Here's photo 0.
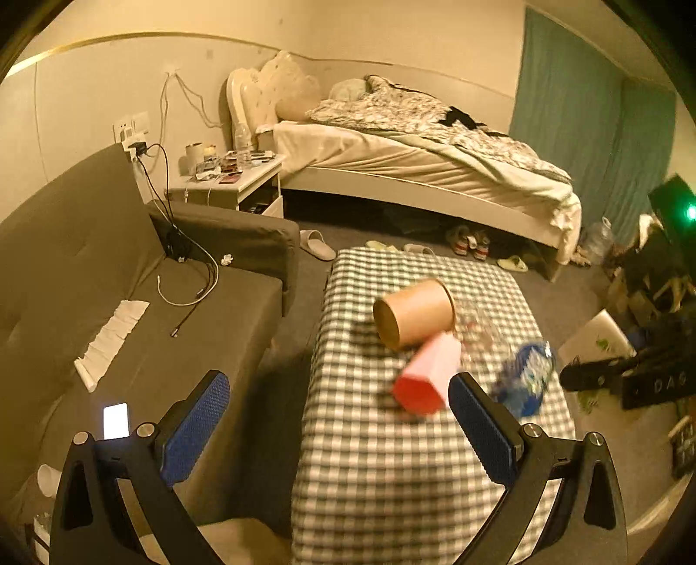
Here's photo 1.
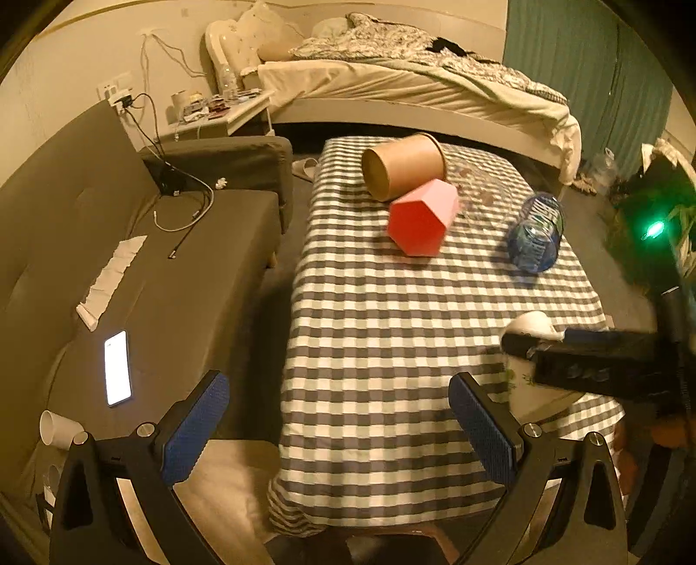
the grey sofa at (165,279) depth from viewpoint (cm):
53.3
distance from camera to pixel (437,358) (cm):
21.3
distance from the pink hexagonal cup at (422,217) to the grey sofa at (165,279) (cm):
56.6
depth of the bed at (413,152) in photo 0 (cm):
113.9
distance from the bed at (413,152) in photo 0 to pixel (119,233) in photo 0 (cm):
127.6
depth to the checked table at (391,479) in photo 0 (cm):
23.5
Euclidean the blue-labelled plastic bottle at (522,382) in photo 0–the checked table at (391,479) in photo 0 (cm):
18.9
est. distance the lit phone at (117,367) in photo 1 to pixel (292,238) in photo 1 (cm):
76.7
